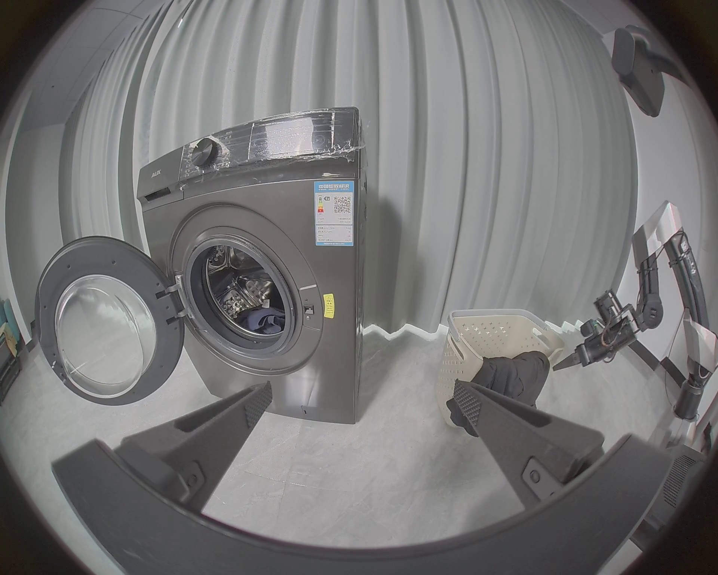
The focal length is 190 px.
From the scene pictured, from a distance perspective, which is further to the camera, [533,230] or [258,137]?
[533,230]

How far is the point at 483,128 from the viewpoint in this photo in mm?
626

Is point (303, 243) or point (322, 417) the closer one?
point (303, 243)

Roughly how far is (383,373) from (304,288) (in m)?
0.622

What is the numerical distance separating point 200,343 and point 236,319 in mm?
184

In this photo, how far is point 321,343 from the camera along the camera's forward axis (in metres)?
0.433

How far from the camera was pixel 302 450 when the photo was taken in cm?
49.4

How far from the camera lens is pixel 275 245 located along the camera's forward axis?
0.358 metres

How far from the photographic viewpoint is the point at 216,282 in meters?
0.606

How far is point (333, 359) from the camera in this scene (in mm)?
452

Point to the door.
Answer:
(105,322)

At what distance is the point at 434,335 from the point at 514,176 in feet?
3.141

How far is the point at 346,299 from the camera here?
382 millimetres

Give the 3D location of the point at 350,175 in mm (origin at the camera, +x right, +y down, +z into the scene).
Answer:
(-14, -183, 291)

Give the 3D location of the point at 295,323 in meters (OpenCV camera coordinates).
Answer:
(-0.144, 0.084, 0.426)

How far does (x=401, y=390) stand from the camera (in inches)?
28.96

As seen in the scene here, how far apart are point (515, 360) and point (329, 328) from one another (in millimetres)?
494

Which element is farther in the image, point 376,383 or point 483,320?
point 376,383
